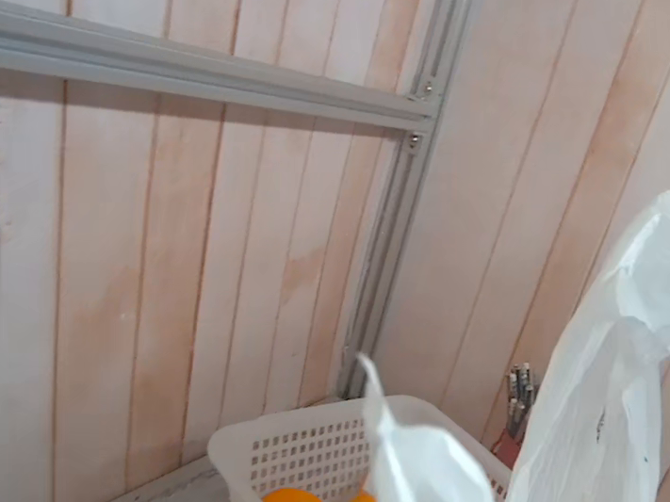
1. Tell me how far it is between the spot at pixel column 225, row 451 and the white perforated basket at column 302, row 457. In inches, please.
They're about 3.5 inches apart.
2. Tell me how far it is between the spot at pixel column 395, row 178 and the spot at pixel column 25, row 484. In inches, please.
They're about 19.1 inches apart.
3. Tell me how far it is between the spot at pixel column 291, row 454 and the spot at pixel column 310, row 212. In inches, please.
They're about 10.0 inches apart.
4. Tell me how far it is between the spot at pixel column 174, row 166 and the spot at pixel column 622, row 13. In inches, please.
They're about 18.9 inches apart.
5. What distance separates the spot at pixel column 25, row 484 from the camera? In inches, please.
Roughly 22.9 inches.
